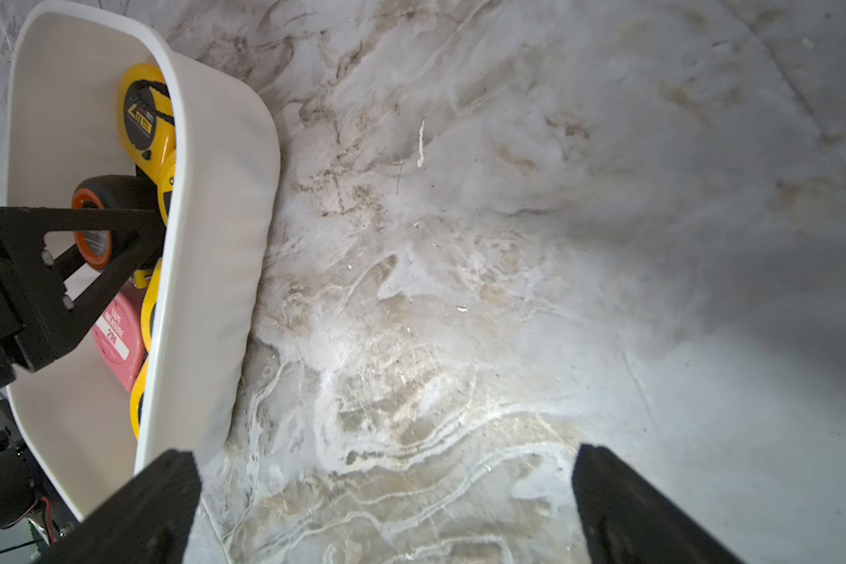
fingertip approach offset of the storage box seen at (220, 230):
9.8 cm.
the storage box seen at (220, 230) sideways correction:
Left 7.5 cm.
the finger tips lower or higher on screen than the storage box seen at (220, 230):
Lower.
